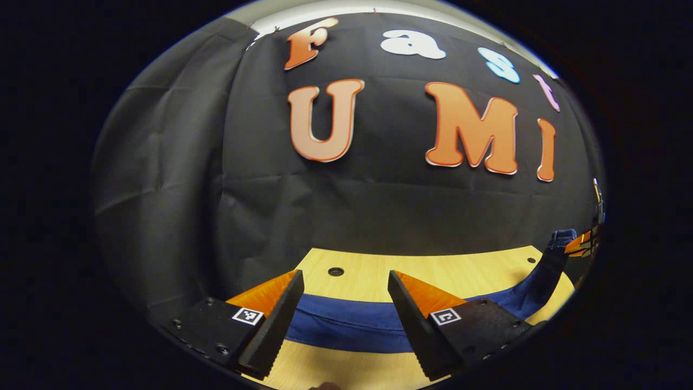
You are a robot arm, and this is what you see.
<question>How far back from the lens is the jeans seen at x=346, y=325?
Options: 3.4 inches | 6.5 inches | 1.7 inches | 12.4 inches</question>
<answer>12.4 inches</answer>
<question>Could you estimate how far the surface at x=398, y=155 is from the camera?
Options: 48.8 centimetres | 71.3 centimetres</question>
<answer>48.8 centimetres</answer>
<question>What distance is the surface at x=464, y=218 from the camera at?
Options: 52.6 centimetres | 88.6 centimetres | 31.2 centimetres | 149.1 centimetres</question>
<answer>52.6 centimetres</answer>
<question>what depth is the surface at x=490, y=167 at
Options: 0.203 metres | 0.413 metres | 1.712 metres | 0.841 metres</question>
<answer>0.413 metres</answer>
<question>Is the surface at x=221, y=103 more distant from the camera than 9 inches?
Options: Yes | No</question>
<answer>Yes</answer>
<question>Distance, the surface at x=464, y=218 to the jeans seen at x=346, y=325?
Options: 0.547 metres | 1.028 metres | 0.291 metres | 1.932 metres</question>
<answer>0.547 metres</answer>
